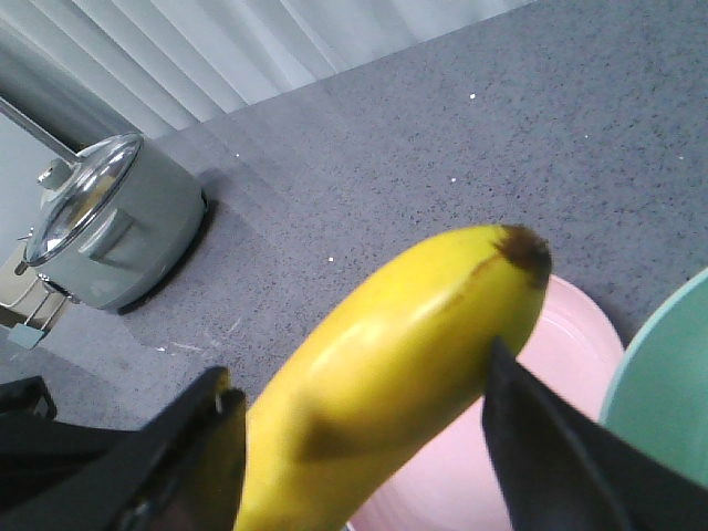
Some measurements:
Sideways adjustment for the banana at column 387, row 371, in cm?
right 0.5
